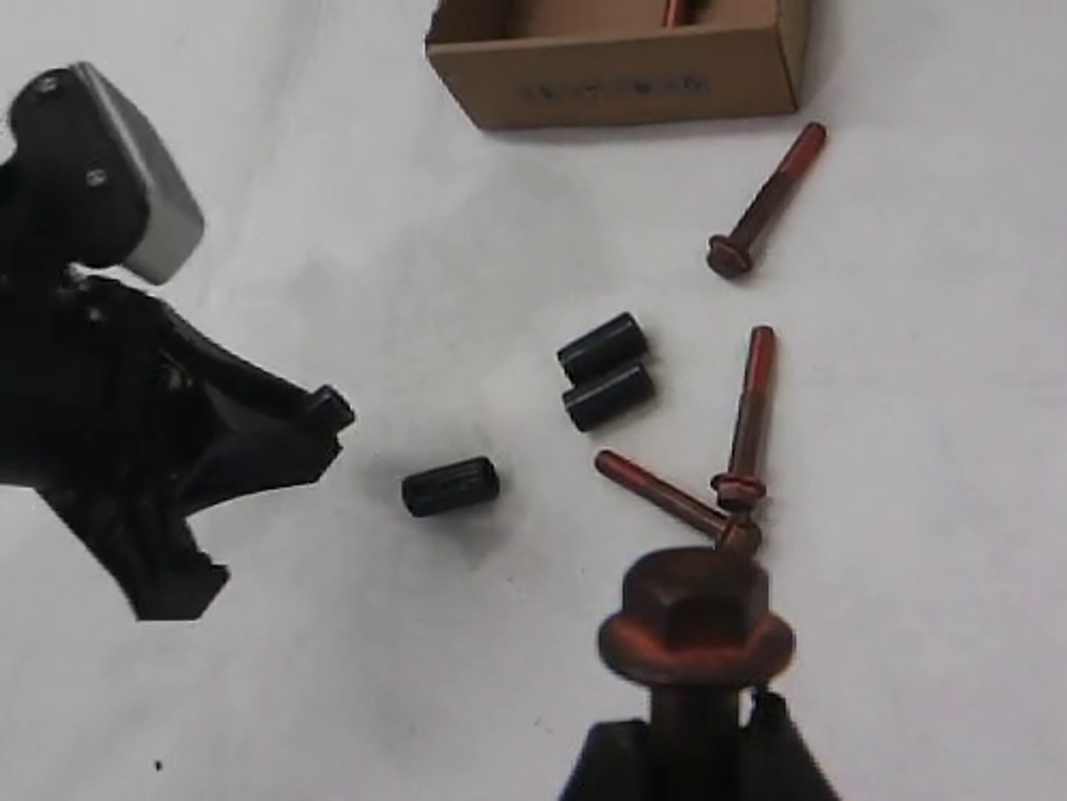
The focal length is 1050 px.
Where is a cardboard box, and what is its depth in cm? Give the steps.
Pixel: (524, 63)
Opposite edges: (434, 64), (801, 64)
Span in pixels = 801 − 434 = 367 px
Physical span ≈ 15.4 cm
Depth = focal length × physical span / span in pixels = 1050 × 15.4 / 367 = 44.1 cm
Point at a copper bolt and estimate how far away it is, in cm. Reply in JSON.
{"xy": [739, 488], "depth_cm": 38.3}
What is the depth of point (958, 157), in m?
0.431
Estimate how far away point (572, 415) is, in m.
0.411
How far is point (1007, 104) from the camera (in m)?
0.434
